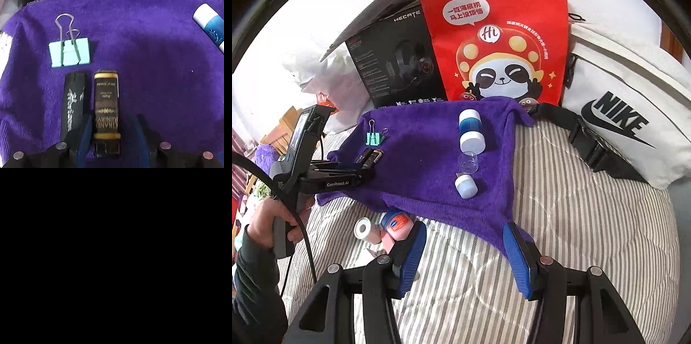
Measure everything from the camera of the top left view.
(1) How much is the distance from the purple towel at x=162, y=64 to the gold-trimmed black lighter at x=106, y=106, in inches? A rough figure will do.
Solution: 3 inches
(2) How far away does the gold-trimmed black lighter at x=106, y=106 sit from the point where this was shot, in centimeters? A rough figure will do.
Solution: 12 centimeters
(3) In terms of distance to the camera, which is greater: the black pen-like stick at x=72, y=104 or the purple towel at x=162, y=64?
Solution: The purple towel
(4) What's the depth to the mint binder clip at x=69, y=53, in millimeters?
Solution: 142 millimeters
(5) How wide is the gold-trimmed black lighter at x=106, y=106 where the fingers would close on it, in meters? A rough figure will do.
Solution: 0.02 meters
